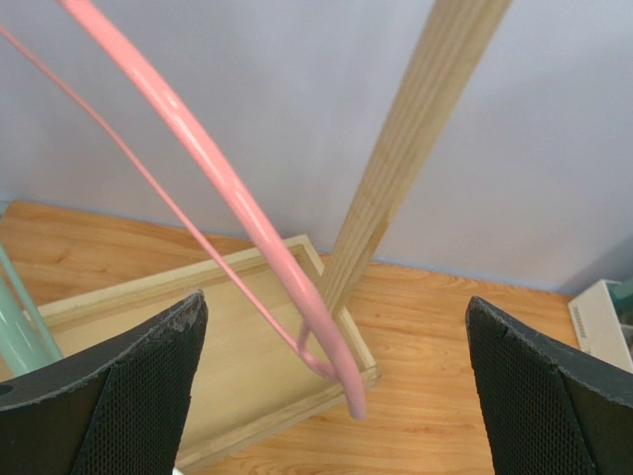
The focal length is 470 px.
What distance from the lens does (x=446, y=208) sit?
0.668m

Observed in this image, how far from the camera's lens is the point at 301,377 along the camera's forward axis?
2.057ft

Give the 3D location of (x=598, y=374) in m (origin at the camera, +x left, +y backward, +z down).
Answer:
(-0.052, -0.083, 0.025)

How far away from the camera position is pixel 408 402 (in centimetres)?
64.3

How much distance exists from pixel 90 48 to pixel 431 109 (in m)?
0.373

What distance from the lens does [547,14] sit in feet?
1.439

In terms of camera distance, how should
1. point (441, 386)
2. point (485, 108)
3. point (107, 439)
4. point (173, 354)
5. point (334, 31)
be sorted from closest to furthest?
point (107, 439), point (173, 354), point (334, 31), point (485, 108), point (441, 386)

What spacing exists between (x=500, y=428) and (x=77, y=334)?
23.69 inches

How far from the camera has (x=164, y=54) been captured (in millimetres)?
503

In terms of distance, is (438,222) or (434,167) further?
(438,222)

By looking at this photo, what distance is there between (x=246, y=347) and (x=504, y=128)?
434 mm

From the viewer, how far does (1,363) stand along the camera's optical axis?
1.833ft

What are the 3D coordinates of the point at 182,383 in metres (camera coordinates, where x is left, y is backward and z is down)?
(0.036, -0.128, 0.040)

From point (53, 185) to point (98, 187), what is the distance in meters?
0.066

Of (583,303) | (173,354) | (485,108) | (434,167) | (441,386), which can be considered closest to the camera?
(173,354)

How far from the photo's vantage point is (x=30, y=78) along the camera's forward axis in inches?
21.23

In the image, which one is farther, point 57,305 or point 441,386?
point 441,386

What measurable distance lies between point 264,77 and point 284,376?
37.7 centimetres

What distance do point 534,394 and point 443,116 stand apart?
29.3 centimetres

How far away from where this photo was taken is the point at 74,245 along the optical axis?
67.6cm

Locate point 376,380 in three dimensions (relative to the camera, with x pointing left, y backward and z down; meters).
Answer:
(-0.081, -0.614, 0.191)

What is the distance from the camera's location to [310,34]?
0.474 metres

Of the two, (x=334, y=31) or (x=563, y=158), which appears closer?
(x=334, y=31)
